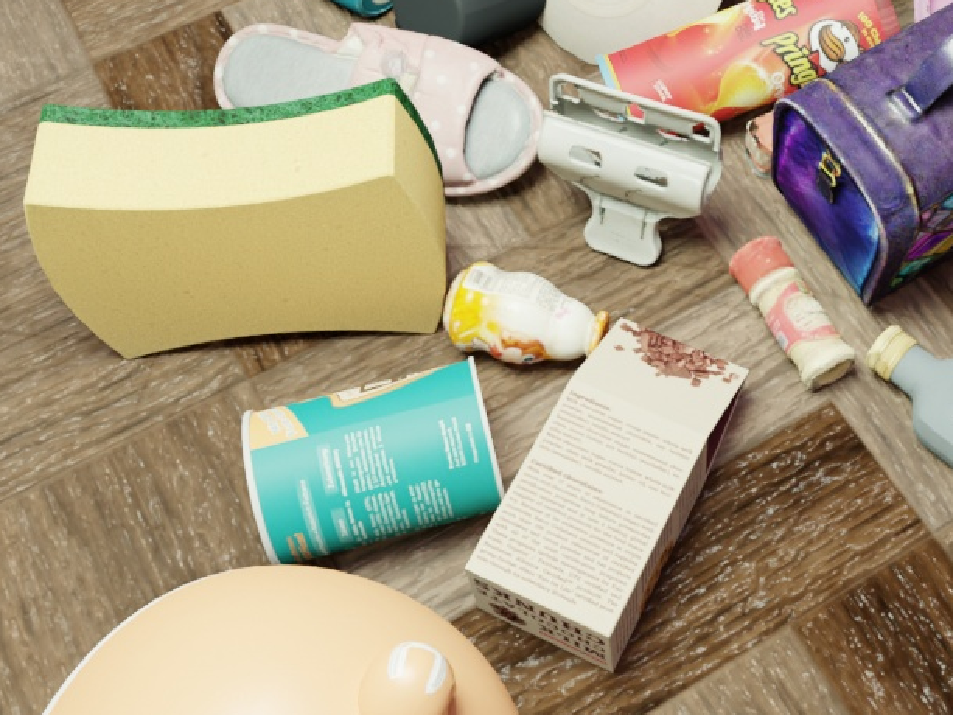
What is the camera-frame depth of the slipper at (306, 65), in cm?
106.4
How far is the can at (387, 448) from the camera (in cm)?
89.3
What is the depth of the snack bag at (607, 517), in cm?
90.0
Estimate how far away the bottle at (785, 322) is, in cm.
98.2
